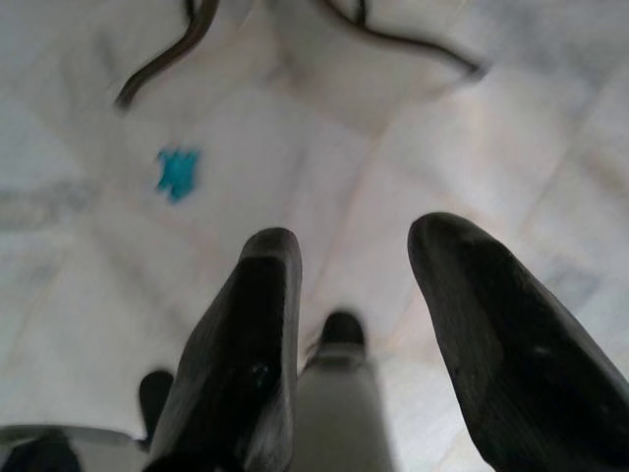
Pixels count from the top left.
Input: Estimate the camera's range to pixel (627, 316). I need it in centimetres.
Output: About 62.3 cm
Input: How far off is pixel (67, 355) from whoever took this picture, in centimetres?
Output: About 66.7 cm
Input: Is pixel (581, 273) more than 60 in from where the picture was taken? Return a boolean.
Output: False
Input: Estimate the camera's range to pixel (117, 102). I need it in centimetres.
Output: About 74.6 cm
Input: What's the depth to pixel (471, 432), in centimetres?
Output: About 7.1 cm
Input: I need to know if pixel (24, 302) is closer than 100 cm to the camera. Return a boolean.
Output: True
